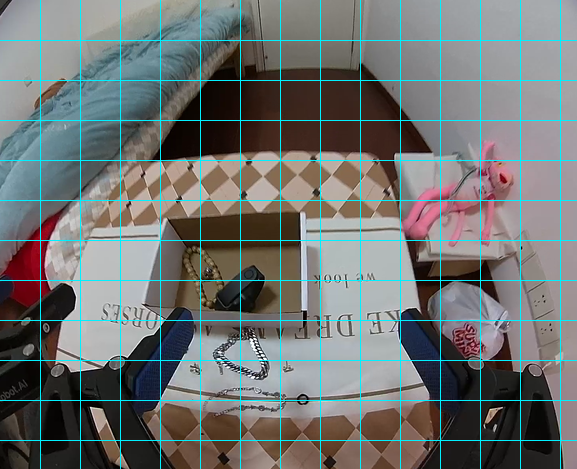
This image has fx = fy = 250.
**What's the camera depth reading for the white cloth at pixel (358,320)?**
27.8 cm.

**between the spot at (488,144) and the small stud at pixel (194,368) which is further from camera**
The spot at (488,144).

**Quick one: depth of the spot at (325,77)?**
172.8 cm.

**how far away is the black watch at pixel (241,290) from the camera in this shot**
25.2 cm.

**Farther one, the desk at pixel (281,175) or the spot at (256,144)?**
The spot at (256,144).

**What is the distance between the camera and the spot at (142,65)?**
53.2 cm.

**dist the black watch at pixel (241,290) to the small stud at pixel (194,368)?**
12.0 cm.

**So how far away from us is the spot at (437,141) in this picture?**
94.0 cm.

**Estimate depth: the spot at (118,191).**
43.6 cm.

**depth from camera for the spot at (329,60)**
179.7 cm.

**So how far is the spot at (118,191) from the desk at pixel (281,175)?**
35.4 cm.

